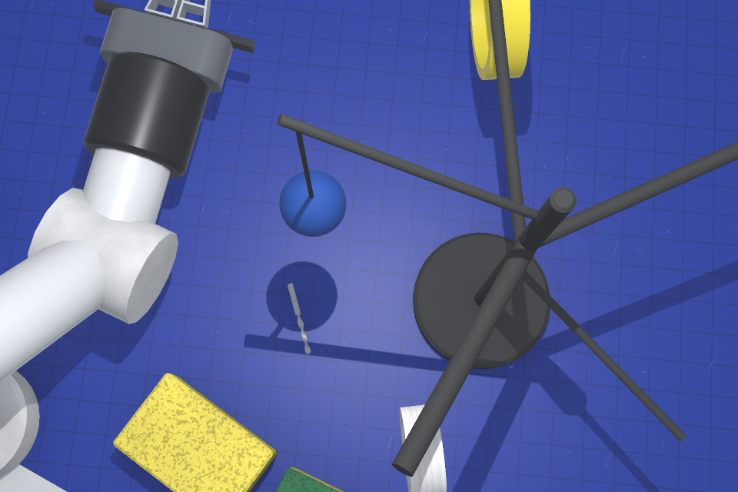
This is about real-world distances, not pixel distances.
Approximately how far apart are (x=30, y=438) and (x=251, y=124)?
0.984ft

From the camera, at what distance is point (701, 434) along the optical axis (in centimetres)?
70.9

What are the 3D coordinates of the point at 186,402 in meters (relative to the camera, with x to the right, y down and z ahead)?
(-0.134, 0.115, 0.674)

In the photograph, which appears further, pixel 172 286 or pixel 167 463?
pixel 172 286

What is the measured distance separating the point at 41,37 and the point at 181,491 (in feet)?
1.303

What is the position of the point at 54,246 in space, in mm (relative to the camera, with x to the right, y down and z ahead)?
(-207, 0, 603)

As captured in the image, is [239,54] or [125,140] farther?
[239,54]

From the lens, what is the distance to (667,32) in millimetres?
781

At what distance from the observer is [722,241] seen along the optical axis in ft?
2.435

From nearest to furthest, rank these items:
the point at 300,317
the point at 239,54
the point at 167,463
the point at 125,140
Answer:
the point at 125,140, the point at 167,463, the point at 300,317, the point at 239,54

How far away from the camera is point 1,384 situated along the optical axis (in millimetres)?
678

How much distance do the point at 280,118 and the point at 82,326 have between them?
0.388m

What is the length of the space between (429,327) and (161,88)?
268 mm

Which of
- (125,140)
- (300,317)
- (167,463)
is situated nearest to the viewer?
(125,140)

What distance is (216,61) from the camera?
2.144ft

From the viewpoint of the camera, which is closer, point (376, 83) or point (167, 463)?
point (167, 463)

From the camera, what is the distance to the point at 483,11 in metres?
0.648

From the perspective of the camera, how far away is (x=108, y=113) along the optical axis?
0.625 metres

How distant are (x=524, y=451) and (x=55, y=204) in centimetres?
38.9

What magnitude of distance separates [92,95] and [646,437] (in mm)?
524

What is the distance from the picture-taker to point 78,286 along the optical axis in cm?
58.9

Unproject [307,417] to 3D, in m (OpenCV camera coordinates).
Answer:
(-0.047, 0.133, 0.710)

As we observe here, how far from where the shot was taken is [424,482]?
19.19 inches
